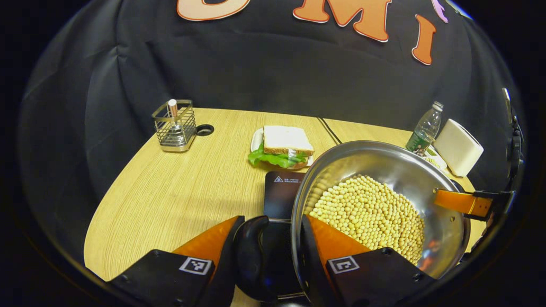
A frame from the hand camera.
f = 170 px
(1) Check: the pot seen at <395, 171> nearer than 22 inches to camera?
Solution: yes
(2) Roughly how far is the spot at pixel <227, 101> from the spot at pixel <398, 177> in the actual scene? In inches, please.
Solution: A string stretched from the spot at pixel <227, 101> to the spot at pixel <398, 177> would measure 23.0 inches.
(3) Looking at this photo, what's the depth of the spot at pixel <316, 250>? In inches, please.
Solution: Looking through the camera, the spot at pixel <316, 250> is about 3.5 inches away.
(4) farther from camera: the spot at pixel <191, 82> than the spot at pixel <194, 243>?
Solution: yes
